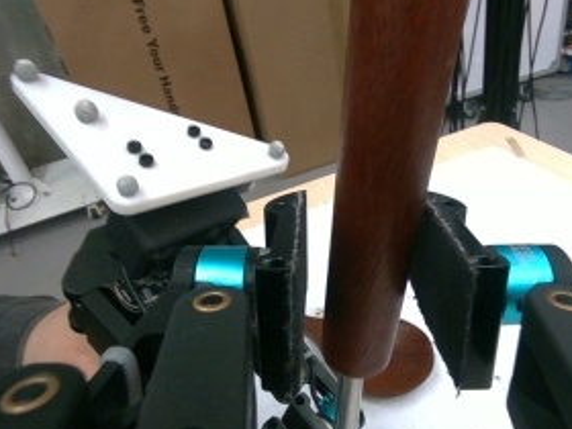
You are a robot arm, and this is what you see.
Measured from the camera, the wooden handle near <393, 160> is 0.08 meters away.
Measured point to point, the wooden handle near <393, 160> and point <548, 70> are 2.67 meters apart.
Comparing point <250, 213> and point <544, 37>, the more distant object is point <544, 37>.
As the crow flies, point <554, 119> to point <311, 48> is 1.22 meters.
The 3D distance between point <250, 213> and point <9, 41> comes to 2.21 meters.
